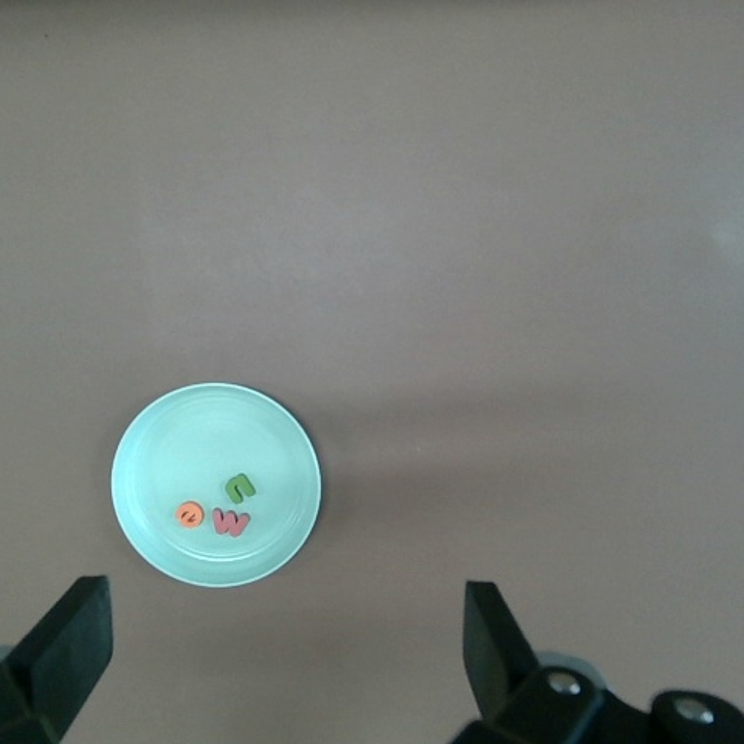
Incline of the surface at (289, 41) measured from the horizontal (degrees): 0 degrees
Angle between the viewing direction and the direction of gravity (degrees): 6 degrees
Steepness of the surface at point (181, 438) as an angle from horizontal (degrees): 2 degrees
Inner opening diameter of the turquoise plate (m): 0.19 m
